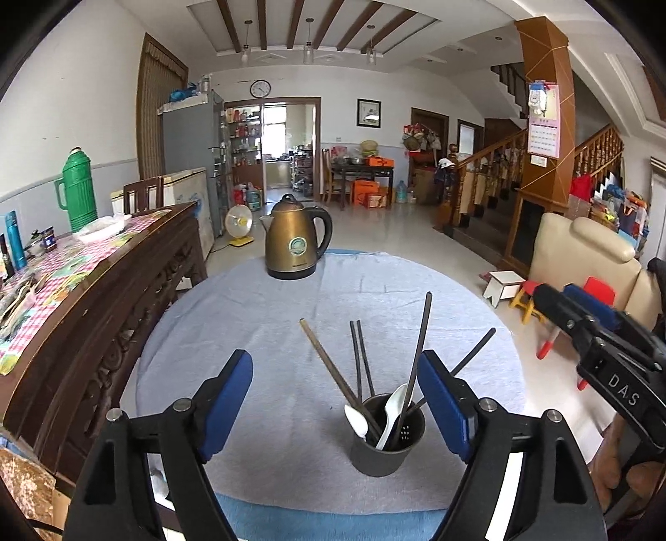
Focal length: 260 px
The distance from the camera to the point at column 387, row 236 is 2.99m.
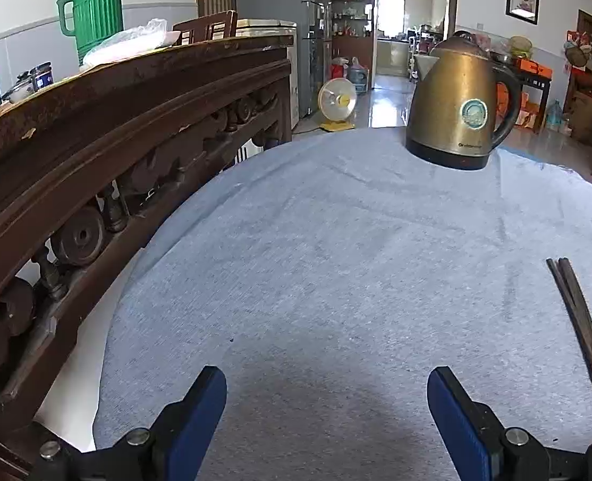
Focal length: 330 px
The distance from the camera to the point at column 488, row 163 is 0.51m.
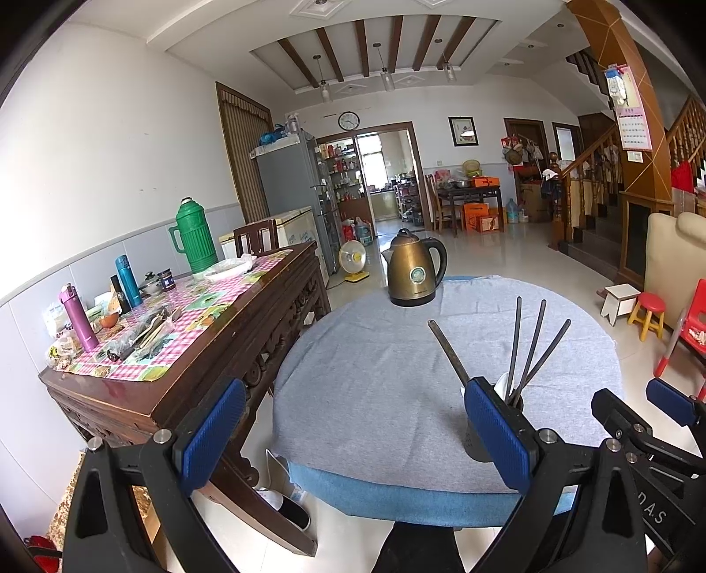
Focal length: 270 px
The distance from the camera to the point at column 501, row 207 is 3.74m.
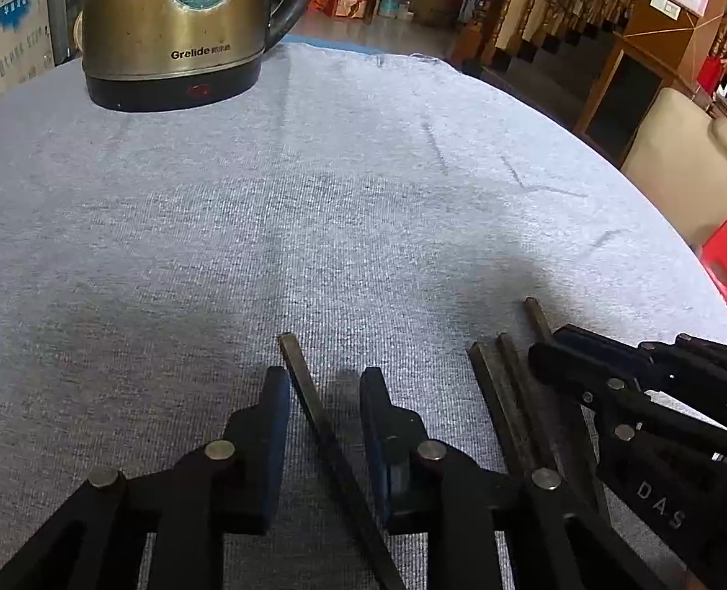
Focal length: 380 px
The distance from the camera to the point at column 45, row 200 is 0.15m.
